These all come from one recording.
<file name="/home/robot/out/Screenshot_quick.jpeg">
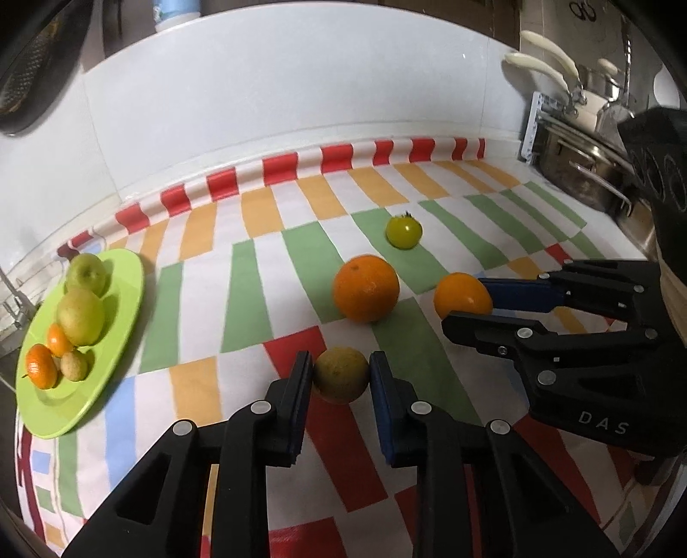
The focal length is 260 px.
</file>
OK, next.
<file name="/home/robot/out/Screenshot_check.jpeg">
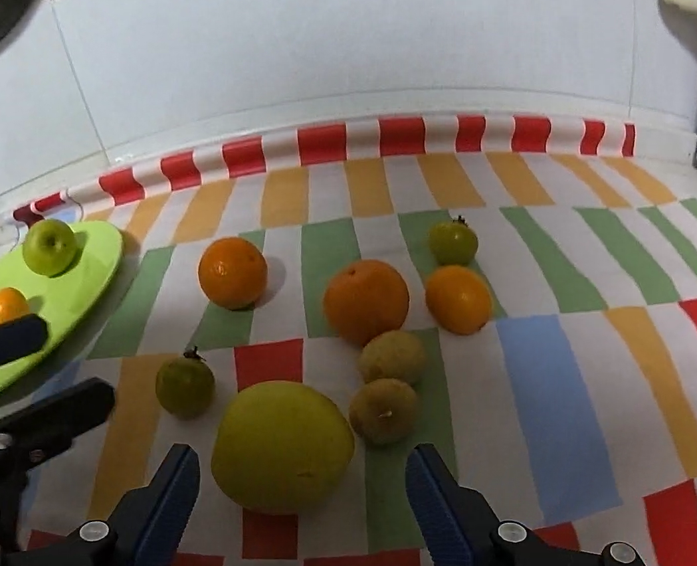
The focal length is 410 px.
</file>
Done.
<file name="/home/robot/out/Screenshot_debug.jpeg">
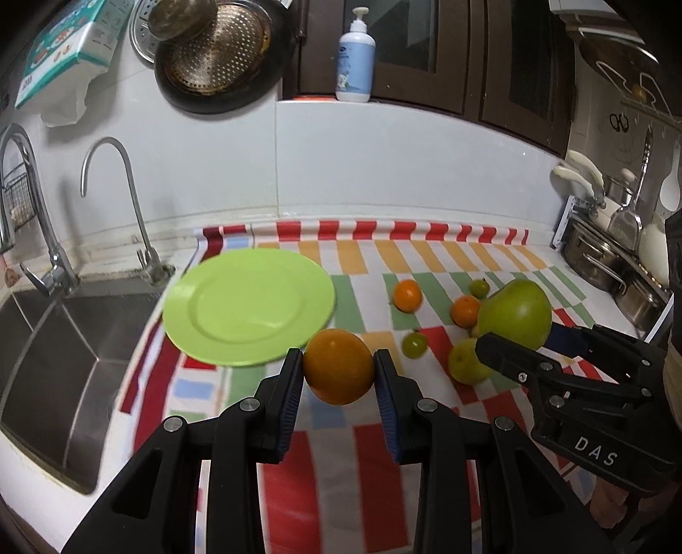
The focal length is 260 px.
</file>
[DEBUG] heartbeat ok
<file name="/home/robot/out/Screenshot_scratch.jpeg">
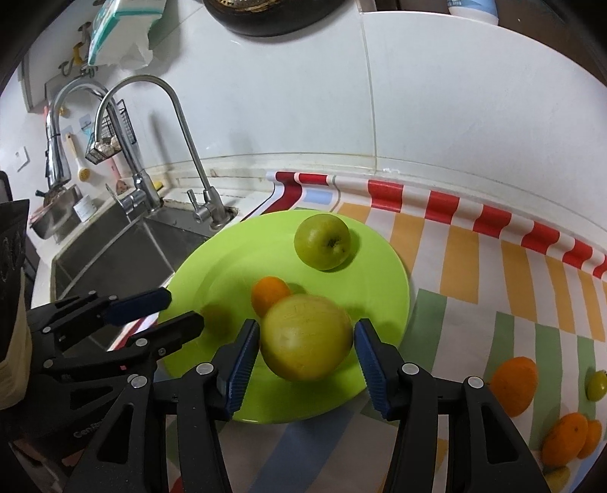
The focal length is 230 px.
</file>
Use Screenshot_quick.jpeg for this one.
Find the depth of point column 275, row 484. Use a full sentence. The scene depth at point column 275, row 484 is 10.3 centimetres.
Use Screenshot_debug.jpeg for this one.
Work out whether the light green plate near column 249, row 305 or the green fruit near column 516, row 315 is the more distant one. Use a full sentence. Measured from the camera, the farther of the light green plate near column 249, row 305 and the green fruit near column 516, row 315 is the light green plate.
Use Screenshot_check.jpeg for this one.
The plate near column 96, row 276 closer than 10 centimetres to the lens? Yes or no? no
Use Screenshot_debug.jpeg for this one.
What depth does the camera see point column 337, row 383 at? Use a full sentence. The scene depth at point column 337, row 383 is 10.2 centimetres.
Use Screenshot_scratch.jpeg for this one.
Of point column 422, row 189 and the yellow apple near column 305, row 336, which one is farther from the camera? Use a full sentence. In terms of distance to the camera, between the yellow apple near column 305, row 336 and point column 422, row 189 the larger belongs to point column 422, row 189.
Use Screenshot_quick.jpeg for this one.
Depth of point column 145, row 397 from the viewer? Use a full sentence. From where the picture was taken, point column 145, row 397 is about 13.0 centimetres away.
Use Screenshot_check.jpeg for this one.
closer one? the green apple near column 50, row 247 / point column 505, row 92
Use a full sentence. Of the green apple near column 50, row 247 and point column 505, row 92, the one in front from the camera's view is the green apple near column 50, row 247.
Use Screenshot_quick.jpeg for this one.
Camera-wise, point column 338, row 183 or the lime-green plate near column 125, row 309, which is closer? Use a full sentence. Between point column 338, row 183 and the lime-green plate near column 125, row 309, the one more in the foreground is the lime-green plate near column 125, row 309.
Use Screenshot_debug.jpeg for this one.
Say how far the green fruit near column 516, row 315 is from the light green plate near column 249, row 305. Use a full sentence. In the real scene, the green fruit near column 516, row 315 and the light green plate near column 249, row 305 are separated by 28.7 centimetres, point to point.
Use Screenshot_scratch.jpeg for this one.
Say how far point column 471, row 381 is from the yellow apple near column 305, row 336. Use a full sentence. distance from point column 471, row 381 to the yellow apple near column 305, row 336 is roughly 7.5 centimetres
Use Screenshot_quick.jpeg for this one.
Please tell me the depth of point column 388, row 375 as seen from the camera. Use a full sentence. Seen from the camera, point column 388, row 375 lies at a depth of 10.1 centimetres.
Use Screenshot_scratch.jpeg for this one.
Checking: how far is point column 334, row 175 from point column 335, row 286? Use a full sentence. Going straight from point column 334, row 175 to point column 335, row 286 covers 15.3 centimetres.
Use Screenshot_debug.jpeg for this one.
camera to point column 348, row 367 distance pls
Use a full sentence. The depth of point column 348, row 367 is 10.4 centimetres.
